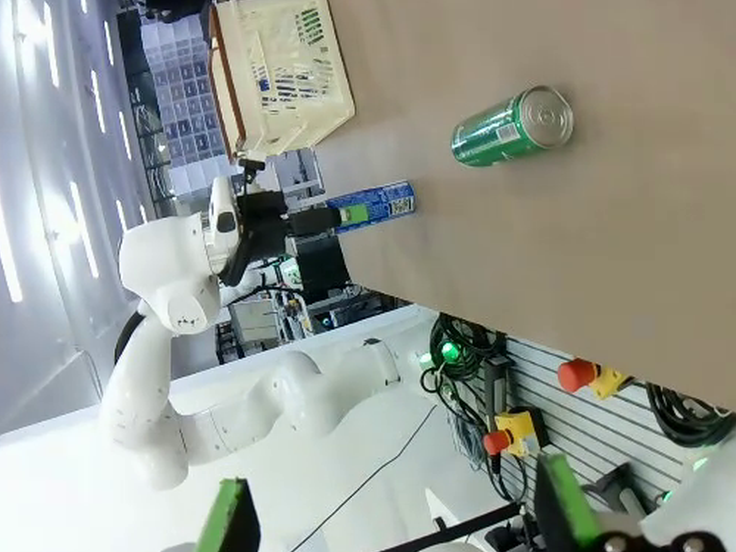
Question: Estimate the true distance between the point at 22,349 and the point at 574,34. Measure in feet. Round it.
Answer: 10

Question: How far does the point at 66,548 lie from the point of view of this shot, in feet? Round it.
Answer: 6

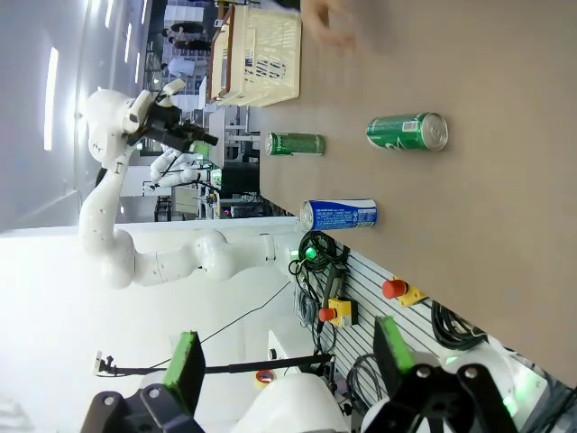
Question: Estimate the true distance between the point at 565,269 and the point at 304,316. Measure in feet. Round it.
Answer: 3

Question: How far does the point at 304,316 lie from the point of view of this shot, in feet? Round it.
Answer: 4

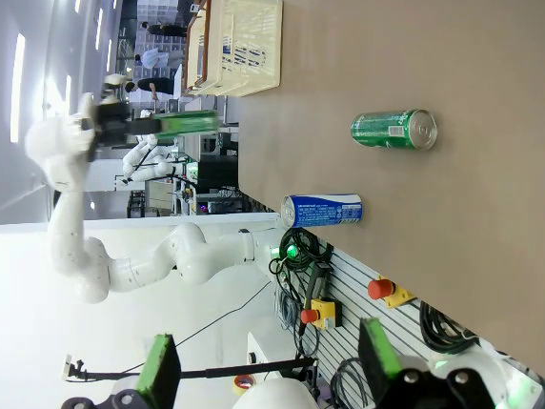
Question: Estimate the true distance between the point at 415,311 and the point at 347,352. Measure in feet. Round it.
Answer: 1

Question: How far does the point at 253,346 lie from the point of view of this shot, in feet? Round it.
Answer: 4

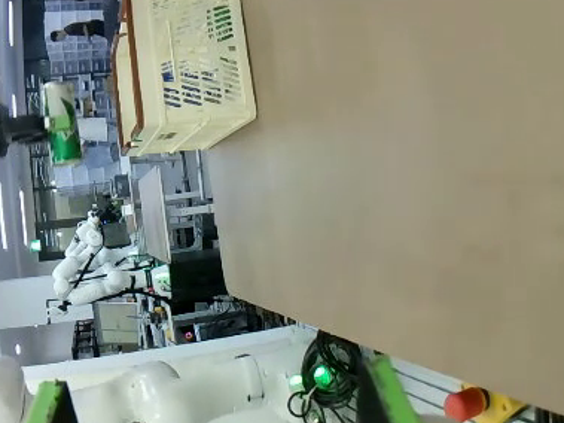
Question: Estimate the true distance between the point at 479,355 and the point at 343,106. Measure in feet. Round it.
Answer: 1

